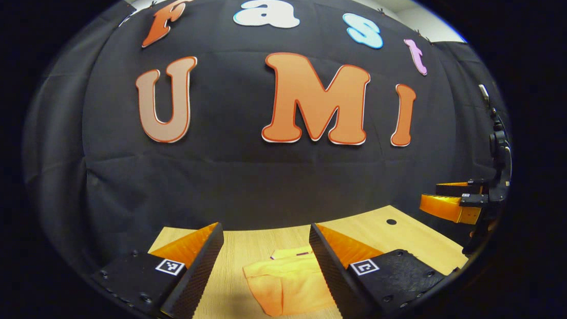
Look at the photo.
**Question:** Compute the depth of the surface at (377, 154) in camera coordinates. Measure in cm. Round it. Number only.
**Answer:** 59

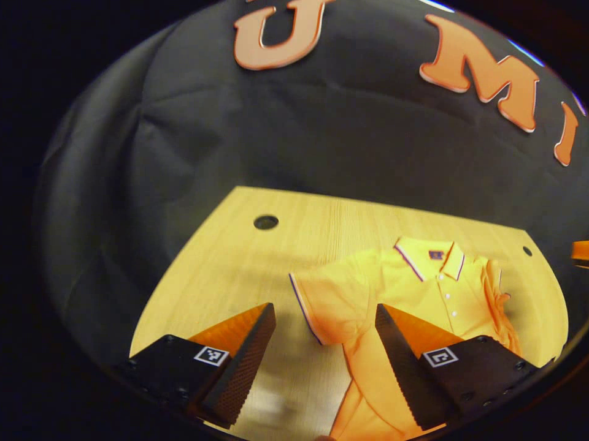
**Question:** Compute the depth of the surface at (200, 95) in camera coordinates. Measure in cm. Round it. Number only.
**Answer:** 39

